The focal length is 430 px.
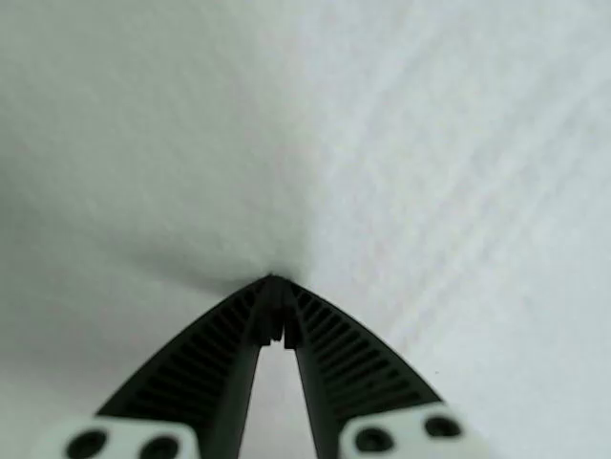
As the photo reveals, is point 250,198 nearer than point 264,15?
No

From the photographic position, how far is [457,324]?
0.556 feet

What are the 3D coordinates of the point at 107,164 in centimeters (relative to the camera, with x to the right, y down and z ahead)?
(-5.3, -1.7, 11.7)

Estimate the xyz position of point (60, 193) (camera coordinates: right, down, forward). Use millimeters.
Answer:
(-68, -10, 120)

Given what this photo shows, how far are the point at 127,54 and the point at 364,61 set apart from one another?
5.8cm

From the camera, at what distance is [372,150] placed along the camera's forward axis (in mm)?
124

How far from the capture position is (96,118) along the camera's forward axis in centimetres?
11.0

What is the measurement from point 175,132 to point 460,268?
4.15 inches

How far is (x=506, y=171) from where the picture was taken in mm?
135

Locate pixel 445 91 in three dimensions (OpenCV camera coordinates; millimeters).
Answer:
(38, -37, 118)

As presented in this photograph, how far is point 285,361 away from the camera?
0.539 feet

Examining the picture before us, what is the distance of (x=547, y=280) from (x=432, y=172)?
0.07 m

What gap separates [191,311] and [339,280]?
0.05m

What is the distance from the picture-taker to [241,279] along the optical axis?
14.2 cm

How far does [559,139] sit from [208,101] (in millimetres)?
104

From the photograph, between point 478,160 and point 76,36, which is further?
point 478,160

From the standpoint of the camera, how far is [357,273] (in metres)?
0.15

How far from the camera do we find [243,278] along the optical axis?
14.2cm

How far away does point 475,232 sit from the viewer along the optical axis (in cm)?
14.6

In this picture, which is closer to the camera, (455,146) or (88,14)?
(88,14)
